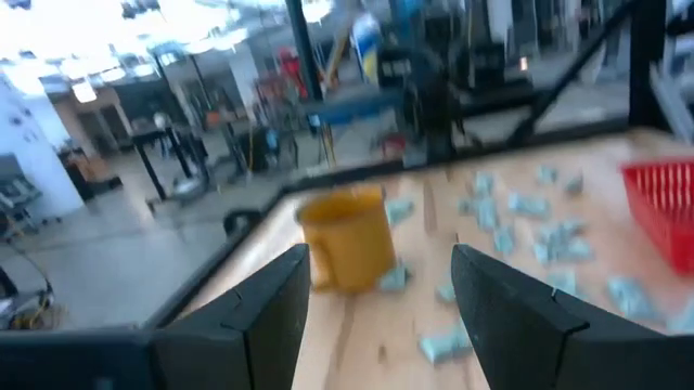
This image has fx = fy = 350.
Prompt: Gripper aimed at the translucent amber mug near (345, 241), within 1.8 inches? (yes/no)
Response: no

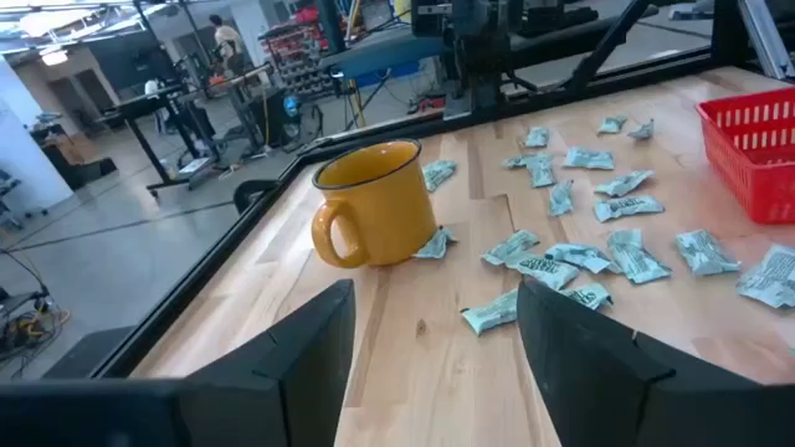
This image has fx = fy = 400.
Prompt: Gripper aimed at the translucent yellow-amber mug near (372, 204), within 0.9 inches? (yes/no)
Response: no

